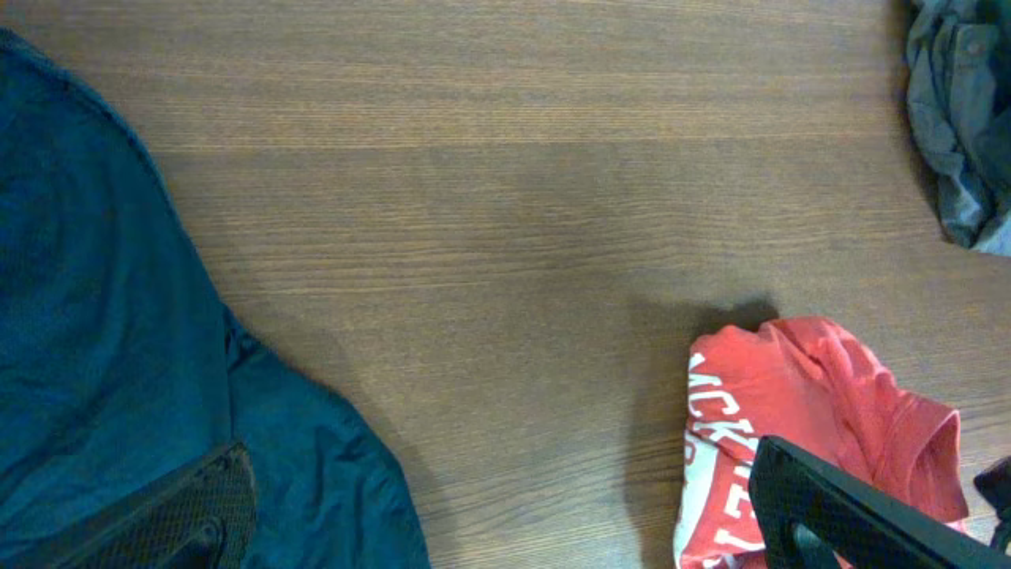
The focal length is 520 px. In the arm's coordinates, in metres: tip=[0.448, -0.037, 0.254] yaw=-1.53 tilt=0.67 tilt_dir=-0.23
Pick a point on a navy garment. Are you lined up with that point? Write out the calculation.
Navy garment: at (142, 381)
Spot straight below the gripper: (424, 403)
Offset right in the picture: about -0.164 m
Offset up in the picture: about 0.014 m
Picture right, in the arm's axes = (cos(yaw), sin(yaw)) = (cos(-1.53), sin(-1.53)) = (0.041, -0.999)
Picture up, in the arm's axes = (-sin(yaw), cos(yaw)) = (0.999, 0.041)
Move = offset right * picture right + offset up * picture up = -0.164 * (0.041, -0.999) + 0.014 * (0.999, 0.041) = (0.007, 0.164) m
New position = tip + move = (0.448, -0.037) + (0.007, 0.164) = (0.455, 0.127) m
Length of the move = sqrt(0.007^2 + 0.164^2) = 0.164 m
Lined up (within 0.02 m)? 0.164 >= 0.02, so no
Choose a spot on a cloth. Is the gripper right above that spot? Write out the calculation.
Cloth: at (792, 381)
Spot straight below the gripper: (424, 403)
Offset right in the picture: about 0.255 m
Offset up in the picture: about 0.017 m
Picture right, in the arm's axes = (cos(yaw), sin(yaw)) = (cos(-1.53), sin(-1.53)) = (0.041, -0.999)
Picture up, in the arm's axes = (-sin(yaw), cos(yaw)) = (0.999, 0.041)
Move = offset right * picture right + offset up * picture up = 0.255 * (0.041, -0.999) + 0.017 * (0.999, 0.041) = (0.027, -0.254) m
New position = tip + move = (0.448, -0.037) + (0.027, -0.254) = (0.475, -0.291) m
Length of the move = sqrt(0.027^2 + (-0.254)^2) = 0.255 m
Lined up (within 0.02 m)? 0.255 >= 0.02, so no
